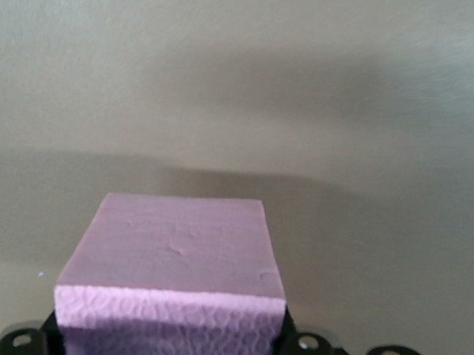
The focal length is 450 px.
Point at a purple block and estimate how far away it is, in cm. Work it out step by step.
Position in the image: (171, 303)
Opposite edges: (56, 305), (284, 305)
Size in the image = 284 - 56 = 228 px
Actual size ≈ 6.1 cm
Distance from the camera = focal length · actual size / size in the image = 450 · 6.1 / 228 = 12.0 cm
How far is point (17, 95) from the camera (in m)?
0.234
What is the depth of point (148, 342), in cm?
11.9
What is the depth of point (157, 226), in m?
0.151
